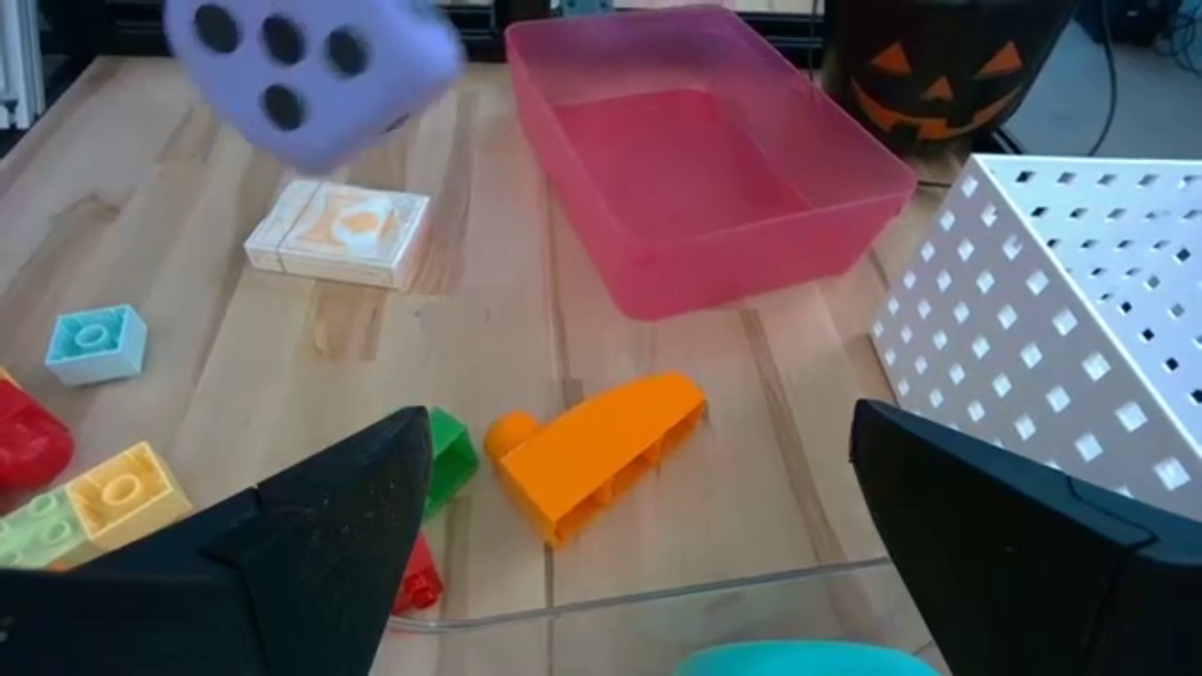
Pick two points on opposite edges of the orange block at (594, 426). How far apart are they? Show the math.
Real size ≈ 8.7 cm
Edge pixels: (513, 497), (654, 375)
Size in the image = √((654 - 513)² + (497 - 375)²) = 186 px
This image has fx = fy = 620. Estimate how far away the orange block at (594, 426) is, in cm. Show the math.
Depth = focal length · real size / size in the image = 620 · 8.7 / 186 = 29.0 cm
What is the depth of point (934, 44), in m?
0.392
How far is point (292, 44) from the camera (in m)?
0.213
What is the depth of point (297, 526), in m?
0.067
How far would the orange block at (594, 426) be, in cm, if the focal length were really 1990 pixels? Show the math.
Depth = focal length · real size / size in the image = 1990 · 8.7 / 186 = 93.1 cm
